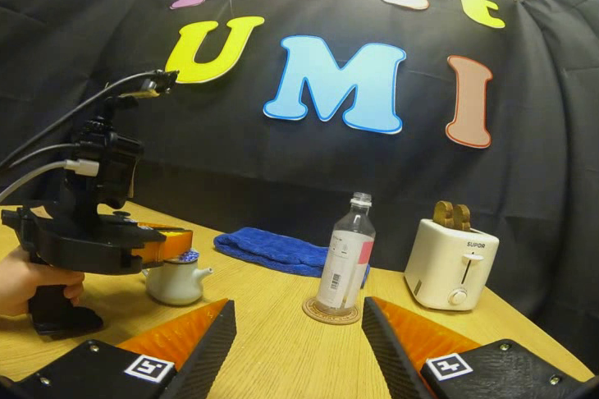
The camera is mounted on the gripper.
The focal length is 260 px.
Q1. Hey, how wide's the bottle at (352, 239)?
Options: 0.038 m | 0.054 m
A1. 0.054 m

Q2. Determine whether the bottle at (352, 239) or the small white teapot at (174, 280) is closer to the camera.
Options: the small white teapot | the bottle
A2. the small white teapot

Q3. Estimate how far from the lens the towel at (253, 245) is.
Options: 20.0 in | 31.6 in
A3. 20.0 in

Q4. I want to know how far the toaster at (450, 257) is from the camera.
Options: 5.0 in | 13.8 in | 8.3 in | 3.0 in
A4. 13.8 in

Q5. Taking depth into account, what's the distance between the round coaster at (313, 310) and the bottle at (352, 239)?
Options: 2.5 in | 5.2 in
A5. 5.2 in

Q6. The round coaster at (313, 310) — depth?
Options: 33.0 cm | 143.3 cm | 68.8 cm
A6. 33.0 cm

